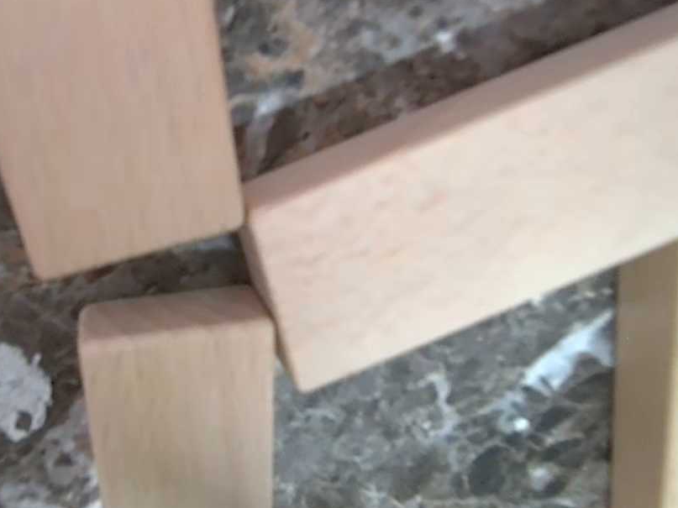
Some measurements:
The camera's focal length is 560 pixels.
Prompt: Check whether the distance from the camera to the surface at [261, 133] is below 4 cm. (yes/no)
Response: No.

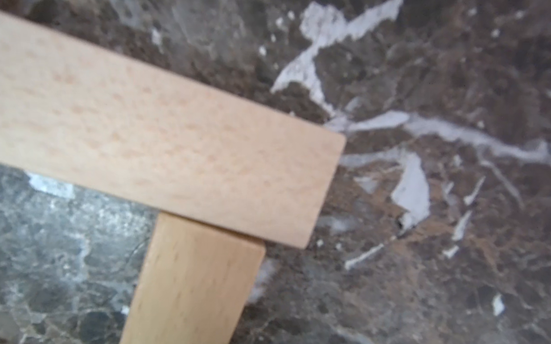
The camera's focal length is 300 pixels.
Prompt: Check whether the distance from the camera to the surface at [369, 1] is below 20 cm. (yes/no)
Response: Yes.

